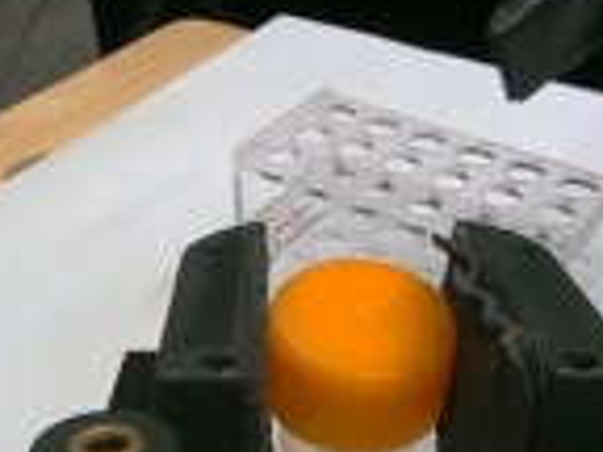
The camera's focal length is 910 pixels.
What depth does the camera see the orange cap located at column 358, row 349 at? Roughly is fine.
Approx. 9cm

Tell me how much more distant the spot at column 425, row 6 is than the spot at column 198, row 403. Roughly is fine.
Approx. 120cm

What's the depth of the spot at column 182, row 349 in this frame? Roughly is fine.
Approx. 8cm

What's the range from the camera to the spot at column 6, row 395? Roughly is fine.
Approx. 38cm

